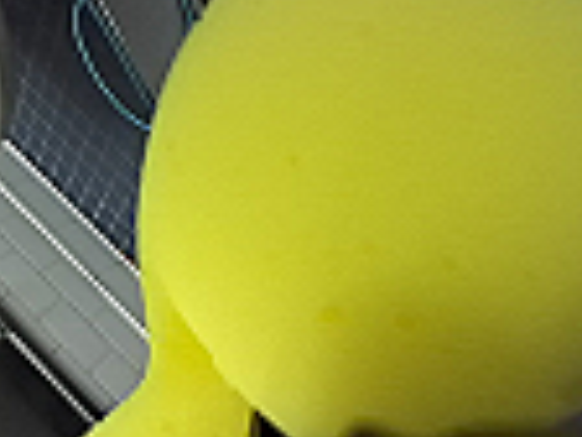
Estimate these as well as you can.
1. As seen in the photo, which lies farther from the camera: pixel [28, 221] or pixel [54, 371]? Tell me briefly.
That would be pixel [28, 221].
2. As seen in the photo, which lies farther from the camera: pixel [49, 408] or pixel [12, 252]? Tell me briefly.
That would be pixel [12, 252].
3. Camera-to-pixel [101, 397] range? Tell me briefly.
838 millimeters from the camera.
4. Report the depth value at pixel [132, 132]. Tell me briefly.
Somewhere near 840 millimeters.
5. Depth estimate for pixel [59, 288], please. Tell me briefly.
Looks like 911 millimeters.
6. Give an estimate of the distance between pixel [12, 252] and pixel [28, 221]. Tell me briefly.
About 85 millimeters, straight-line.
